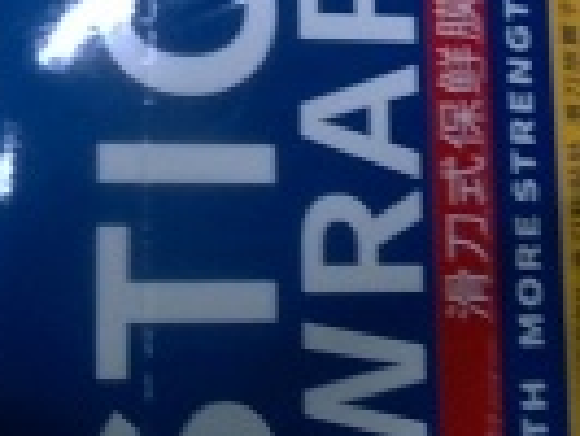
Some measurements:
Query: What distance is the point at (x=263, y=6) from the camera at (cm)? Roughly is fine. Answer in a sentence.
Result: The estimated depth of the point at (x=263, y=6) from the camera is 7 centimeters.
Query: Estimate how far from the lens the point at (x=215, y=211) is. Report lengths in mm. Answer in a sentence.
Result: The estimated depth of the point at (x=215, y=211) from the camera is 66 millimeters.
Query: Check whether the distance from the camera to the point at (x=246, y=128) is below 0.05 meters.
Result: No.
